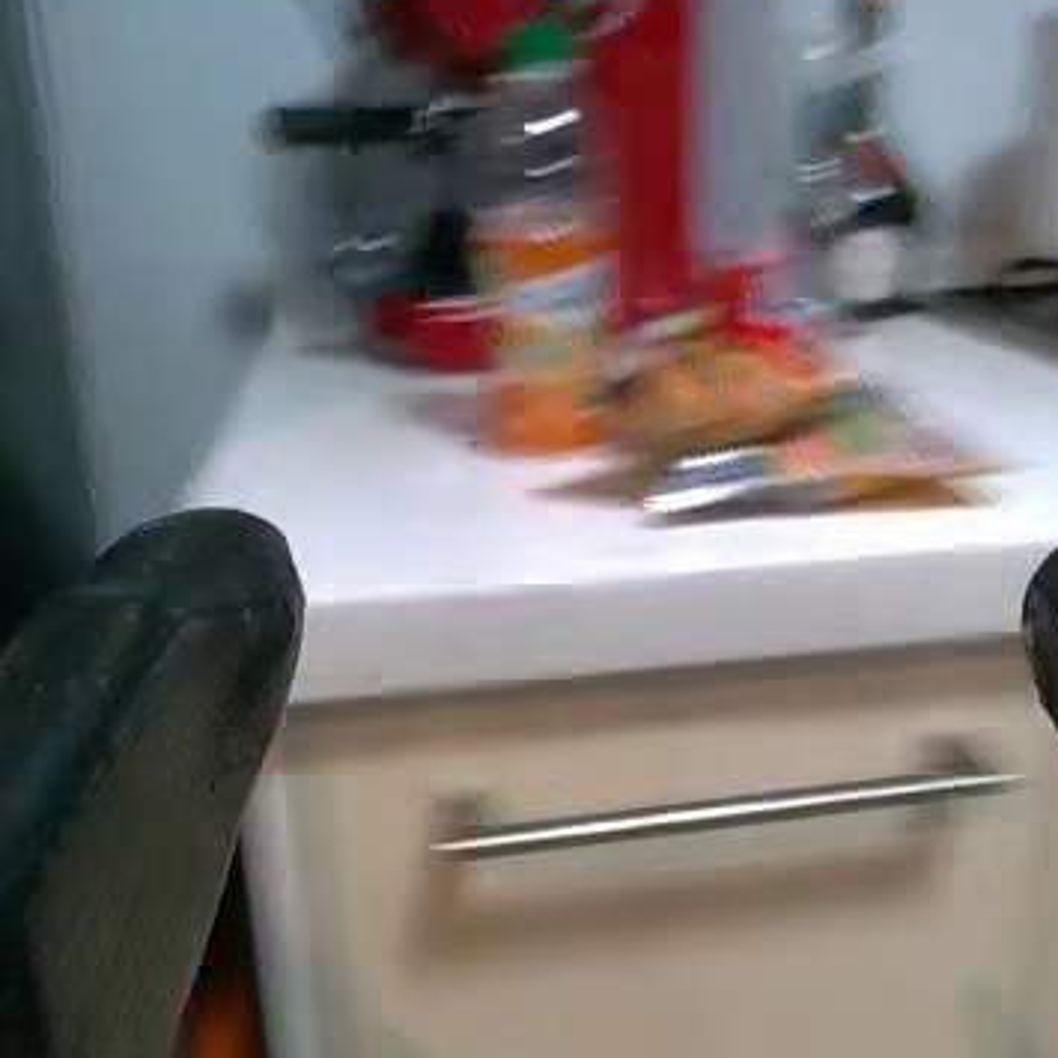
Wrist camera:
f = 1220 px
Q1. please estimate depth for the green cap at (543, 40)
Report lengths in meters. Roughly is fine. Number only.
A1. 0.50

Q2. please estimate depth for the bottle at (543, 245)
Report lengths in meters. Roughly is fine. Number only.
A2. 0.50

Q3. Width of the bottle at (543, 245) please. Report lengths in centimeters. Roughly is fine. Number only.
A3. 6

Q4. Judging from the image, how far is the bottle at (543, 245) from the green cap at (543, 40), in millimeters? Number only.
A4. 86

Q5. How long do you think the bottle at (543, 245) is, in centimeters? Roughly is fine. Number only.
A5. 18

